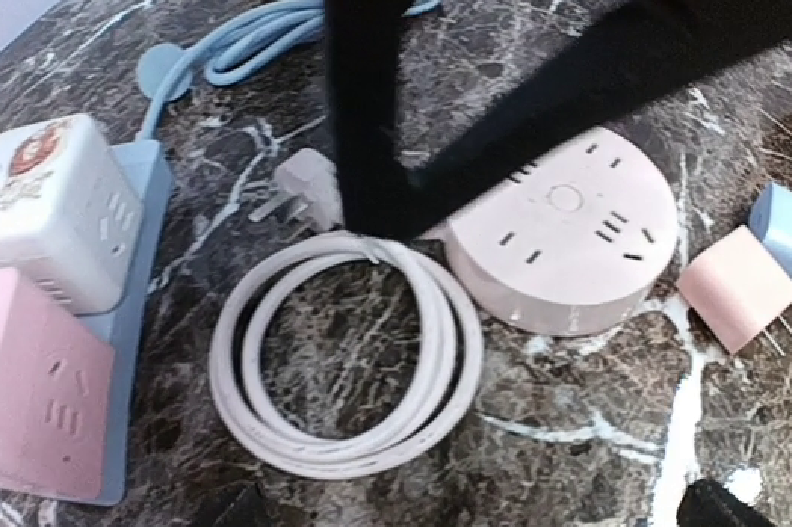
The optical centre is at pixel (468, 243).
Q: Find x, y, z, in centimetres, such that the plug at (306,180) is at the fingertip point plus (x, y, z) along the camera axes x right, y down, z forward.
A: -6.9, -8.0, 11.1
